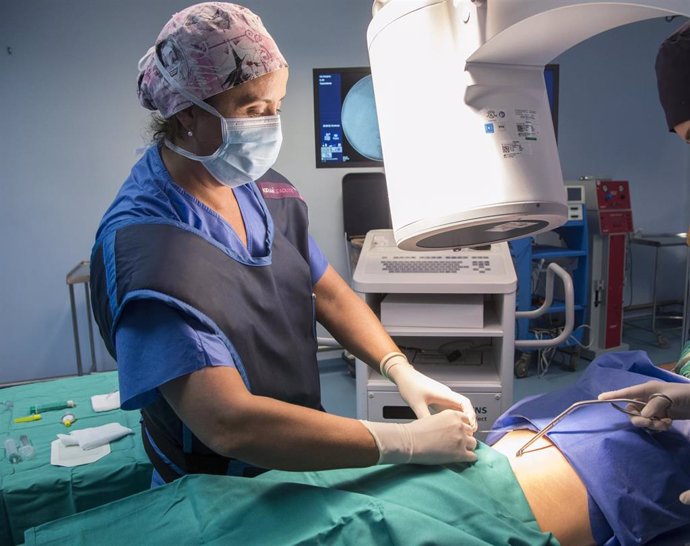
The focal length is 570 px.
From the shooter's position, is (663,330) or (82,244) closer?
(82,244)

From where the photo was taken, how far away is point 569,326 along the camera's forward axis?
2074 mm

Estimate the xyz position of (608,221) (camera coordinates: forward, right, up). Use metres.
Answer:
(3.64, 1.69, 0.33)

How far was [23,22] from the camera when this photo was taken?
320cm

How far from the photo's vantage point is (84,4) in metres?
3.26

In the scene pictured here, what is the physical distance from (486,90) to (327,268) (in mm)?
757

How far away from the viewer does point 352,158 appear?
368 centimetres

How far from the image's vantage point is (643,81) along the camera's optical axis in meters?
4.19

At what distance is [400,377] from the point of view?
1328mm

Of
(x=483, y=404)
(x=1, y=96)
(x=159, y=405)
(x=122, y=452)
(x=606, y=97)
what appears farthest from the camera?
(x=606, y=97)

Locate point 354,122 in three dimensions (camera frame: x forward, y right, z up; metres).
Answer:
(3.65, 0.06, 0.97)

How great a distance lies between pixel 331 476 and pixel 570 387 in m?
0.70

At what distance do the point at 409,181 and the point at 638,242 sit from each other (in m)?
3.97

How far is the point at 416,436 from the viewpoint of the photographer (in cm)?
105

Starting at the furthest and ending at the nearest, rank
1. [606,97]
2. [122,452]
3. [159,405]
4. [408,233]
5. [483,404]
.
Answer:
[606,97]
[483,404]
[122,452]
[159,405]
[408,233]

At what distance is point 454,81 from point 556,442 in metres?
0.82

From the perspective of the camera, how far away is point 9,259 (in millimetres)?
3379

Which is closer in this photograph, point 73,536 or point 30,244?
point 73,536

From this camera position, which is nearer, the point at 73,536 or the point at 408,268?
the point at 73,536

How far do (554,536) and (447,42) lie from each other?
0.88m

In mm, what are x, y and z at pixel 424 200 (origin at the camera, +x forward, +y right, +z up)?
(747, 104, 95)

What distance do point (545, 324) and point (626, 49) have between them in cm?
207

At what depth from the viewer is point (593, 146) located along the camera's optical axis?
416 cm
